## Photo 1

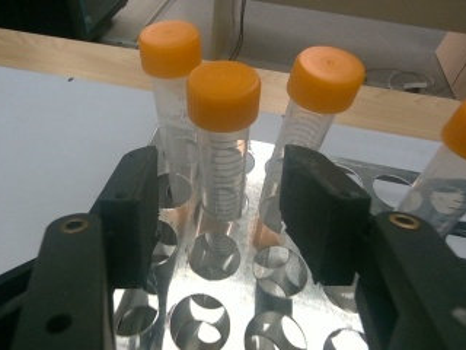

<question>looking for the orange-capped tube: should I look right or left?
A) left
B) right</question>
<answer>B</answer>
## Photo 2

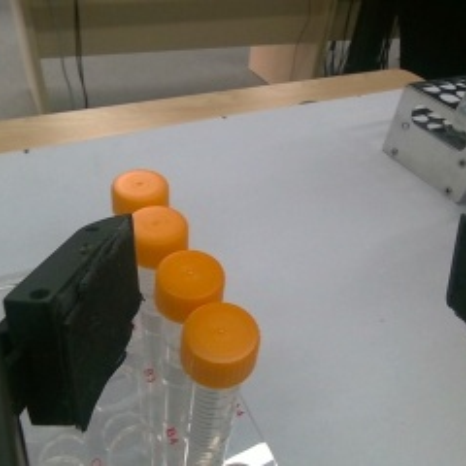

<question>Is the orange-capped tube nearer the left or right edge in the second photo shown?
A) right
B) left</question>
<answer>B</answer>
